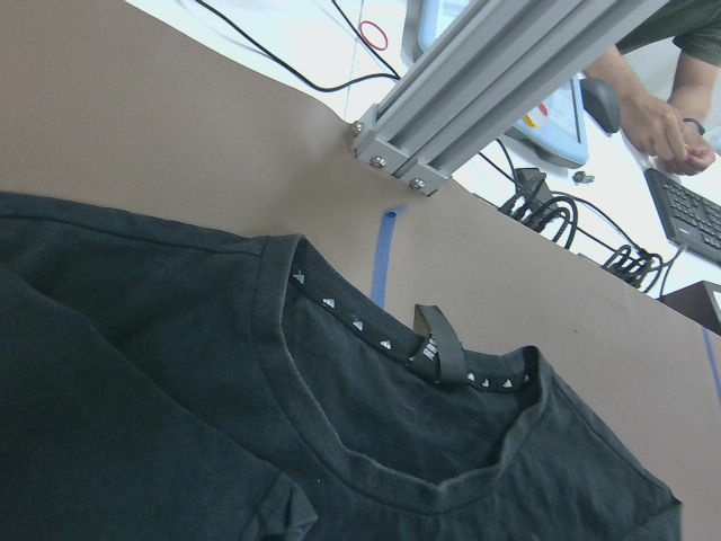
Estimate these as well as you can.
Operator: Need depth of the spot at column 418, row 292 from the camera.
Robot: About 328 mm.
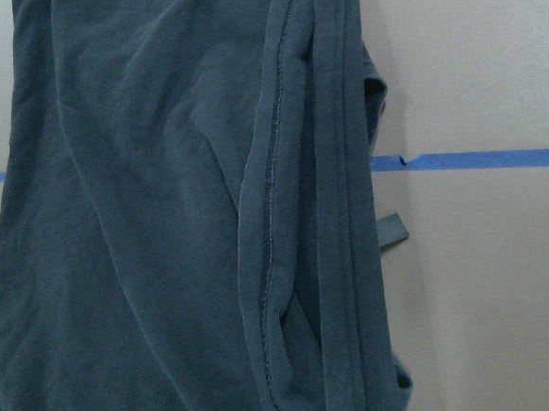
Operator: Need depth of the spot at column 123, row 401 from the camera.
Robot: About 304 mm.
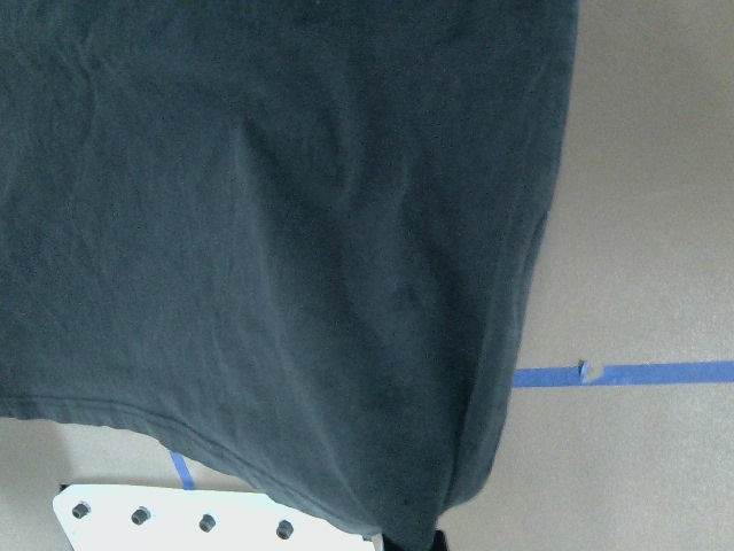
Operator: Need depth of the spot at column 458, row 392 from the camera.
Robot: About 240 mm.
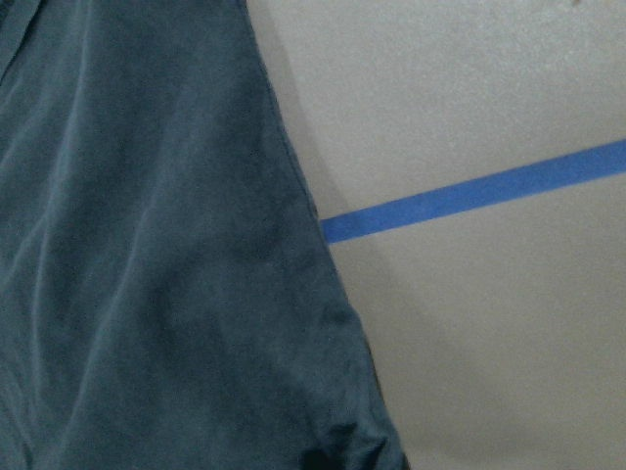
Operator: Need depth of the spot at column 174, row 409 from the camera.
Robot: About 192 mm.
